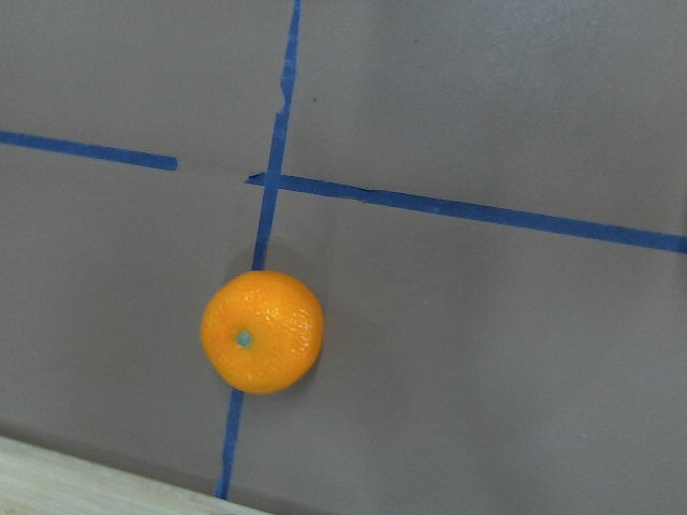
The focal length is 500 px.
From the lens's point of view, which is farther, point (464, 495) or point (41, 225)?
point (41, 225)

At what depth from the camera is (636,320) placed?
0.970ft

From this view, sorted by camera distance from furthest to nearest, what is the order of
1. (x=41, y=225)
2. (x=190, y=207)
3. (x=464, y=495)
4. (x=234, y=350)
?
(x=41, y=225)
(x=190, y=207)
(x=464, y=495)
(x=234, y=350)

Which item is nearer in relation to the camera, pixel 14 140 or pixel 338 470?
pixel 338 470

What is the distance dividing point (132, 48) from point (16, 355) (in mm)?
252

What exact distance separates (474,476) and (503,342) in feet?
0.292

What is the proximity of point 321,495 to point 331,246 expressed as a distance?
17.1 cm

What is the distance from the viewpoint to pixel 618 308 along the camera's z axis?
0.297m

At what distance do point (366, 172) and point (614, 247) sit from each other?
0.517ft

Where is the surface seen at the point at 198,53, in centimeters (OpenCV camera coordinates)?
(-10.2, -14.1, 34.5)

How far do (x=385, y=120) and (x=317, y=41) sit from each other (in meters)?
0.071

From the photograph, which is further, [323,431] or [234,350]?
[323,431]

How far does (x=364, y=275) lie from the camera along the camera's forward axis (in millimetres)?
328

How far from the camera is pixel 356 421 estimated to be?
33.3 cm

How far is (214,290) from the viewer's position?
0.350m

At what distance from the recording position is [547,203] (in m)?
0.303

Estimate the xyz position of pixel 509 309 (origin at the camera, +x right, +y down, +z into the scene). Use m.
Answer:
(0.103, 0.034, 0.310)

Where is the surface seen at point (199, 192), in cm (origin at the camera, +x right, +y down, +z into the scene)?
(-10.3, -4.5, 34.9)

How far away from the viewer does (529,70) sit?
30.2 cm

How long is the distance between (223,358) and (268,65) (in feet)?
0.639

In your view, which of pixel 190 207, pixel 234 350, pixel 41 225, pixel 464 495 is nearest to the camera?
pixel 234 350

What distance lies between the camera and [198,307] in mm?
353

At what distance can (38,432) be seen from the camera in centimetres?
38.5
